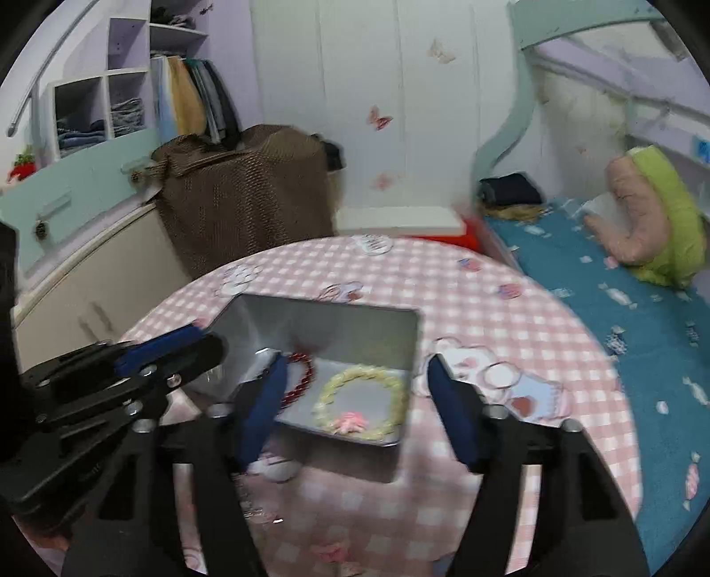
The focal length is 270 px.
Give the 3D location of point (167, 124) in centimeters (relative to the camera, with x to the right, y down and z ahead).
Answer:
(-73.3, -64.1, 73.9)

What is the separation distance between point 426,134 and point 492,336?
4.262 ft

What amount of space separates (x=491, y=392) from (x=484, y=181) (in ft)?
4.145

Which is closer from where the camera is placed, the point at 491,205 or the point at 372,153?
the point at 491,205

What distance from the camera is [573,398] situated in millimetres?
157

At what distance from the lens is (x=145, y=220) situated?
2.317 feet

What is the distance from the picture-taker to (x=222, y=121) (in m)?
1.015

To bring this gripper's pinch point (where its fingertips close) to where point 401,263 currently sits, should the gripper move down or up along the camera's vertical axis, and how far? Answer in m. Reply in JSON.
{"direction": "up", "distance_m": 0.069}

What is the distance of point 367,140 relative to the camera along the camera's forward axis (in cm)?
126.0

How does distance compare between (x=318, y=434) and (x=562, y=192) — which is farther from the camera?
(x=562, y=192)

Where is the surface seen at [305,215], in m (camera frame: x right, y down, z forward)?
(-0.172, -0.255, 0.915)

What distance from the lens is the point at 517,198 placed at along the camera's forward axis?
3.496 feet

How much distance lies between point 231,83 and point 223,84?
75 millimetres

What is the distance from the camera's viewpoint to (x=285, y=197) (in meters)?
0.783

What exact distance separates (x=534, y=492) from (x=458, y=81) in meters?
1.518

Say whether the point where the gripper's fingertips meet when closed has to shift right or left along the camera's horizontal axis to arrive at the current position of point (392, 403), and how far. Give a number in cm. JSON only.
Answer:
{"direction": "right", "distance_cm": 2.6}

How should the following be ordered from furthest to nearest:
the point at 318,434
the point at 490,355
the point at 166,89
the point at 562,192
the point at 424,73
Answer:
1. the point at 562,192
2. the point at 424,73
3. the point at 166,89
4. the point at 490,355
5. the point at 318,434

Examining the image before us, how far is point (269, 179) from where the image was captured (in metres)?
0.701

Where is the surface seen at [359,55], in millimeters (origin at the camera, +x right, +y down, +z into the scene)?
(21, -1150, 985)

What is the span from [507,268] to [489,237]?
0.920 m

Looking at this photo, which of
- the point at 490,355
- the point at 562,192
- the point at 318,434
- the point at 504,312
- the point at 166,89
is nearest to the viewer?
the point at 318,434

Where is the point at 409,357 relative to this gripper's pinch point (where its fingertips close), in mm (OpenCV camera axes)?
(39, 14, 67)

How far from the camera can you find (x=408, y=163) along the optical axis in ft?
4.286

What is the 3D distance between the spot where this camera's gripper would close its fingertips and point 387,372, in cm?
8.7

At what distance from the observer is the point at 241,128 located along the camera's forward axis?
117.5 cm

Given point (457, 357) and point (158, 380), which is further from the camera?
point (457, 357)

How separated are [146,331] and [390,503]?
1.111 ft
